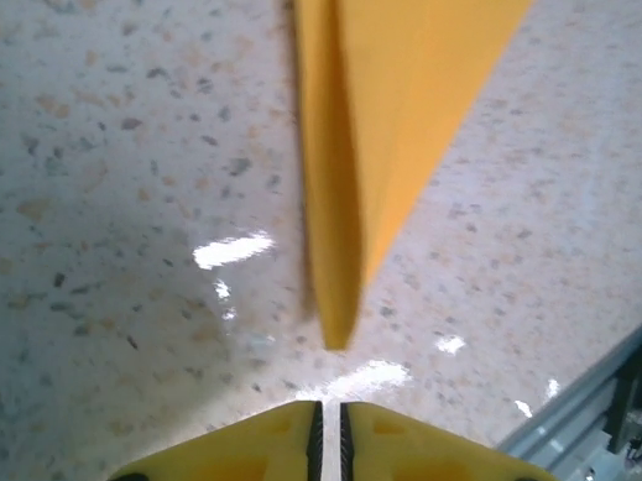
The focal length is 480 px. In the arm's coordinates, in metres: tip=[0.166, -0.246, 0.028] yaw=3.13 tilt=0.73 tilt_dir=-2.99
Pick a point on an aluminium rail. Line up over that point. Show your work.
Aluminium rail: pixel (599, 386)
Spot straight below the gripper: (268, 372)
Gap right in the image ≈ 0.224 m
Gap up in the image ≈ -0.112 m
Image right, in the arm's axes = (cos(yaw), sin(yaw)) = (cos(3.13), sin(3.13)) = (-1.000, 0.012)
Image up, in the arm's axes = (-sin(yaw), cos(yaw)) = (-0.012, -1.000)
Move = gap right × image right + gap up × image up = 0.224 × (-1.000, 0.012) + (-0.112) × (-0.012, -1.000) = (-0.223, 0.115) m
Goal = tip + move = (0.166, -0.246) + (-0.223, 0.115) = (-0.057, -0.131) m
Length of the move = √((-0.223)² + 0.115²) = 0.251 m
Lined up before moving (within 0.02 m)? 0.251 ≥ 0.02, so no
